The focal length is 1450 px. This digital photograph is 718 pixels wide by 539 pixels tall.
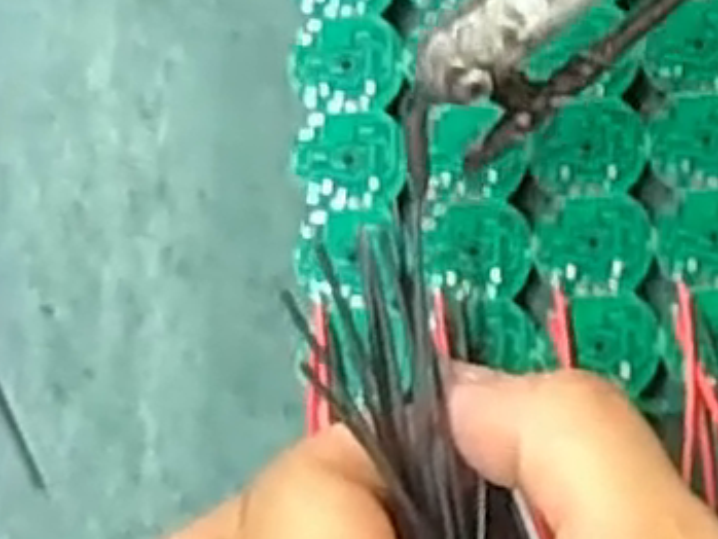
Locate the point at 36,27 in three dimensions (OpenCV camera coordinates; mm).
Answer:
(-62, -46, 283)

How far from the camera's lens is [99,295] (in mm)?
275

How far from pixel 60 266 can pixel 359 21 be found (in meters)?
0.072

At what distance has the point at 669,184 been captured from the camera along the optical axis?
0.259 meters

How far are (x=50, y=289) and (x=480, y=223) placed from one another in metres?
0.081

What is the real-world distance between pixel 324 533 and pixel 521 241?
78 millimetres

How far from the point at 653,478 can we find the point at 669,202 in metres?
0.064

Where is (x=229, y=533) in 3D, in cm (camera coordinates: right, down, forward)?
(-2.0, 4.1, 22.9)

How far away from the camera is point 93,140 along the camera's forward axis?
0.277 m

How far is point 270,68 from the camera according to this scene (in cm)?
27.7

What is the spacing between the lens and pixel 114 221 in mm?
276

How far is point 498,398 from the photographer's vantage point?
226 mm

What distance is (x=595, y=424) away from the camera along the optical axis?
0.217m

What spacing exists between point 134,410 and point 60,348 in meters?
0.018

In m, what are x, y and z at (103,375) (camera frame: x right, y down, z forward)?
(-0.047, 0.019, 0.272)

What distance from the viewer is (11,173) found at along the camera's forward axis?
0.279 meters

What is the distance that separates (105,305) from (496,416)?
86 mm

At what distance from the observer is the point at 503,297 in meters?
0.259
